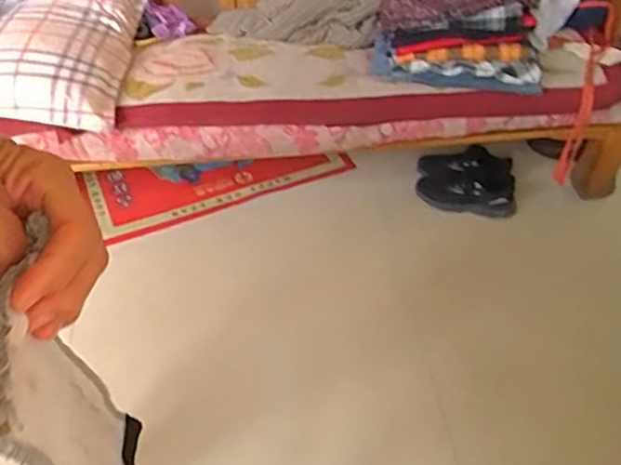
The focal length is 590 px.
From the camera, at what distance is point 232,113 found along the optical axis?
1.35m

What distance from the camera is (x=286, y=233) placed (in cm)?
173.3

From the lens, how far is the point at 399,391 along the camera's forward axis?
54.52 inches

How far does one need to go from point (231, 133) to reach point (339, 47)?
41.3 cm

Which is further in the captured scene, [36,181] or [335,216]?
[335,216]

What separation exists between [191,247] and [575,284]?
3.542 ft

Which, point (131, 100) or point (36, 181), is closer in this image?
point (36, 181)

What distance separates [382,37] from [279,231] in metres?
0.61

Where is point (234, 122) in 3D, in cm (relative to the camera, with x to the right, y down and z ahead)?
(-17.1, -24.9, 134.4)

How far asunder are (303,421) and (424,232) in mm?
720

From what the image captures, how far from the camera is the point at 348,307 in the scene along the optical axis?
5.185ft

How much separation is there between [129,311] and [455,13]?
3.304 feet

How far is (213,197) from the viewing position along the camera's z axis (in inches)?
70.04

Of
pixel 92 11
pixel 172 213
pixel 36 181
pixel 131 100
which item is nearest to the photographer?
pixel 36 181

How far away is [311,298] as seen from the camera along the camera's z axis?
1.58m

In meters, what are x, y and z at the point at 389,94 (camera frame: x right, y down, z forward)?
(0.187, -0.328, 1.414)

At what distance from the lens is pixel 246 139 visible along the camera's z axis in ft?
4.48

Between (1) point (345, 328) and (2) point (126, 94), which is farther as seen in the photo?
(1) point (345, 328)

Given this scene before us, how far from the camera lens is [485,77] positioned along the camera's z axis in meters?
1.37

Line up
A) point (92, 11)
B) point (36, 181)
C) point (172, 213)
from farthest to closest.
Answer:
point (172, 213)
point (92, 11)
point (36, 181)

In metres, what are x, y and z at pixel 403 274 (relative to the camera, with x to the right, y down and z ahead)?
(0.262, 0.118, 1.665)

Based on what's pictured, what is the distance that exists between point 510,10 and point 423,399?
35.02 inches

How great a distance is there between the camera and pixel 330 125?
138.5 centimetres
